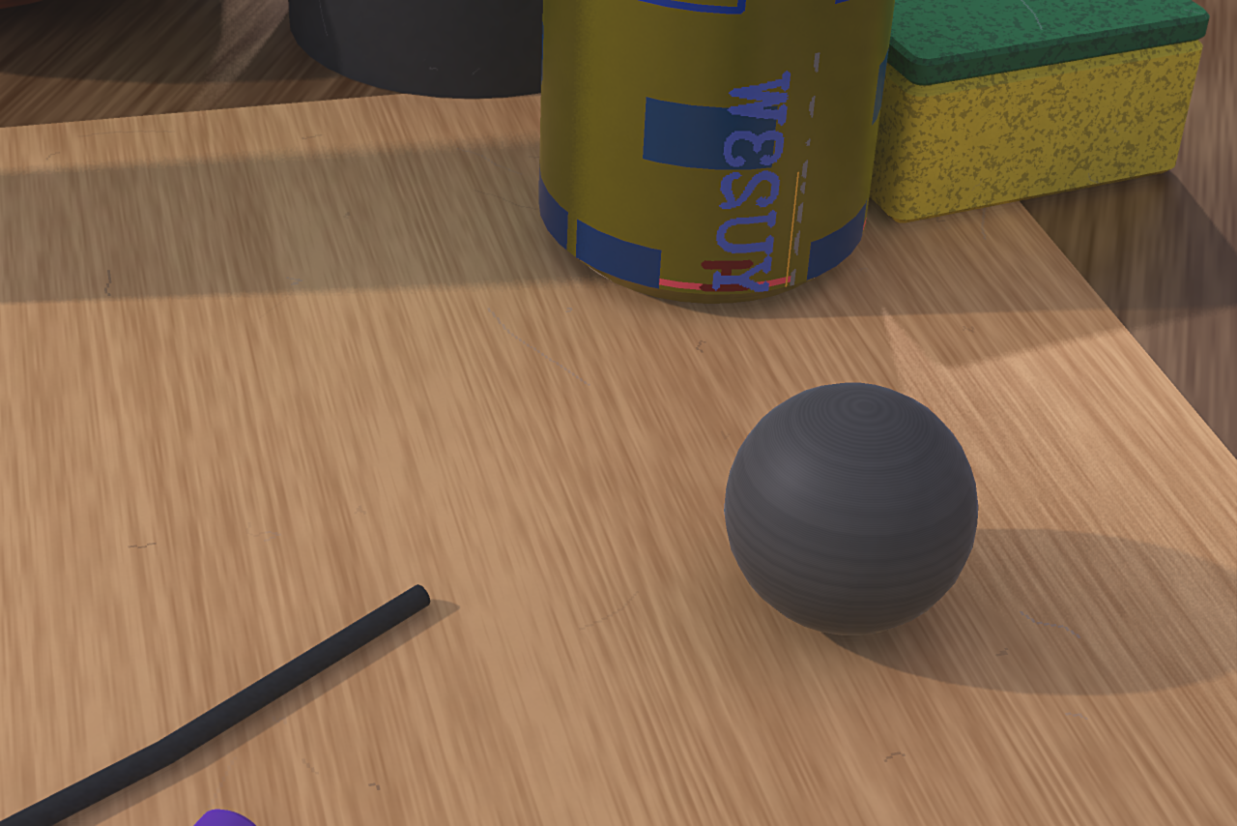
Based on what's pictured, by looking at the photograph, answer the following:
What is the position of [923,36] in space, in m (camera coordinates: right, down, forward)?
(0.063, -0.078, 0.420)

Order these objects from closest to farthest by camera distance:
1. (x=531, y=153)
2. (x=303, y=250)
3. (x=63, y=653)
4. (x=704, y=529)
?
(x=63, y=653) → (x=704, y=529) → (x=303, y=250) → (x=531, y=153)

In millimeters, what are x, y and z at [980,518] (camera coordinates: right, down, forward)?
(63, 18, 354)

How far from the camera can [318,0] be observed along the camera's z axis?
0.47 m

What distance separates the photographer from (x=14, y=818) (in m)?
0.28

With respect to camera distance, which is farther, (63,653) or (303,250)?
(303,250)

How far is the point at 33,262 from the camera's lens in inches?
16.05

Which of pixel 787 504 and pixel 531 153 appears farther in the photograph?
pixel 531 153

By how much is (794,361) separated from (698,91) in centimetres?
5.6

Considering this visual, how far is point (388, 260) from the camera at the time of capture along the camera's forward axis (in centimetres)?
41.4

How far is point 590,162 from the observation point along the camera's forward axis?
39.2 centimetres

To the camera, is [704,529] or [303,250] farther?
[303,250]

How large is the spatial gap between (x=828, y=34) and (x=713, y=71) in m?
0.02

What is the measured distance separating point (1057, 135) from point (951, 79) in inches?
1.35

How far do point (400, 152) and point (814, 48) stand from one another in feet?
0.38

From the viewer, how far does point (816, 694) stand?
31.7cm

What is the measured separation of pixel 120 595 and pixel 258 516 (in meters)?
0.03

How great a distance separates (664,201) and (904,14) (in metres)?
0.08

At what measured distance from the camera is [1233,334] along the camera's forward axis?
1.332ft

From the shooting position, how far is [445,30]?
1.518ft

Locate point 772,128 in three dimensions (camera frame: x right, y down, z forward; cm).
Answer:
(2.9, -5.3, 37.8)

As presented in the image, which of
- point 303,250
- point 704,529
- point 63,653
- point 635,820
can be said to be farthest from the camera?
point 303,250

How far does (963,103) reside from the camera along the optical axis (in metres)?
0.42
